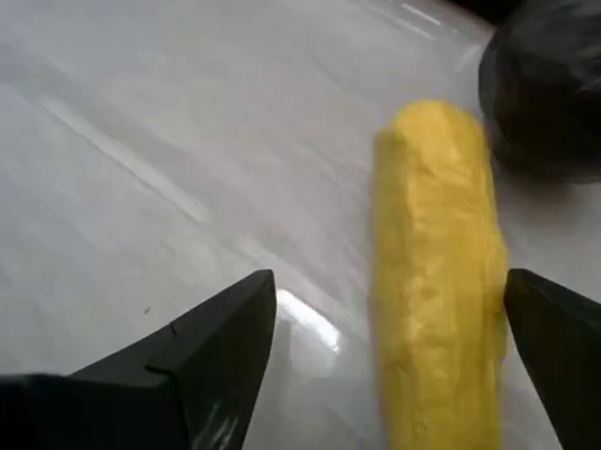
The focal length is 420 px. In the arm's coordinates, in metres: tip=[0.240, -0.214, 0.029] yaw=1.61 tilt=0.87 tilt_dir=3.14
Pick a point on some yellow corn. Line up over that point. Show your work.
Yellow corn: at (437, 262)
Spot straight below the gripper: (390, 290)
Error right in the picture: about 0.011 m
Error up in the picture: about 0.007 m
Picture right, in the arm's axes = (cos(yaw), sin(yaw)) = (cos(1.61), sin(1.61)) = (-0.039, 0.999)
Picture up, in the arm's axes = (-sin(yaw), cos(yaw)) = (-0.999, -0.039)
Move = error right * picture right + error up * picture up = 0.011 * (-0.039, 0.999) + 0.007 * (-0.999, -0.039) = (-0.007, 0.011) m
Goal = tip + move = (0.240, -0.214) + (-0.007, 0.011) = (0.233, -0.203) m
Length of the move = sqrt((-0.007)^2 + 0.011^2) = 0.013 m
Lined up to begin with (within 0.02 m)? 0.013 < 0.02, so yes
